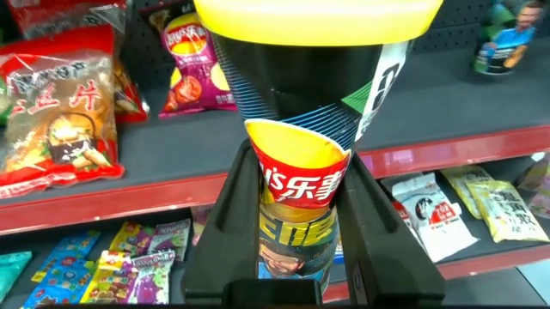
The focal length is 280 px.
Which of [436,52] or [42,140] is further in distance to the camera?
[436,52]

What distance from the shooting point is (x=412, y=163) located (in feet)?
1.305

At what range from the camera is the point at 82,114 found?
0.399 metres

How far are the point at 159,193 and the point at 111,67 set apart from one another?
0.789ft

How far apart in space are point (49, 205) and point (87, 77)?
0.195 m

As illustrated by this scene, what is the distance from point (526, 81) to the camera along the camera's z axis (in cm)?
49.6

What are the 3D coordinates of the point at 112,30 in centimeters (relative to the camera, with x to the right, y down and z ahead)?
(-27.3, -22.0, 46.6)

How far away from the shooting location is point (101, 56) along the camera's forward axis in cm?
44.6

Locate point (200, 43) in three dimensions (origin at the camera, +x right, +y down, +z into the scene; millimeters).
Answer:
(-122, -194, 460)

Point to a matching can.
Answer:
(300, 112)

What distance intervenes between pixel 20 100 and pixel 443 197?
36.99 inches

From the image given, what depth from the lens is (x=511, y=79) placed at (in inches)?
19.97

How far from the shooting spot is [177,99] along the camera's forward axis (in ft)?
1.599

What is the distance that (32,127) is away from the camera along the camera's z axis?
1.310ft

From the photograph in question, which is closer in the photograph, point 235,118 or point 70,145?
point 70,145

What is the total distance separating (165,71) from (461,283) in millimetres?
1213

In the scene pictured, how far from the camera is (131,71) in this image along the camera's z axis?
22.66 inches
